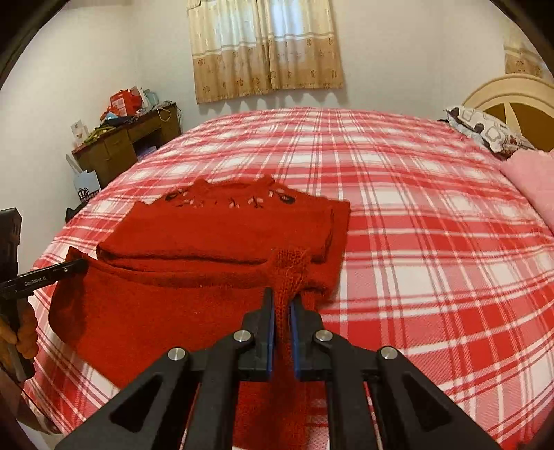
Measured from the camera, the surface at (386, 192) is 32 centimeters away.
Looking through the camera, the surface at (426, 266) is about 20 centimeters away.
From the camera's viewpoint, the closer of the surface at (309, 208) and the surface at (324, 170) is the surface at (309, 208).
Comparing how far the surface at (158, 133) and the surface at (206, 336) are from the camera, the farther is the surface at (158, 133).
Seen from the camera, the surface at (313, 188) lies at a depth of 35 centimeters.
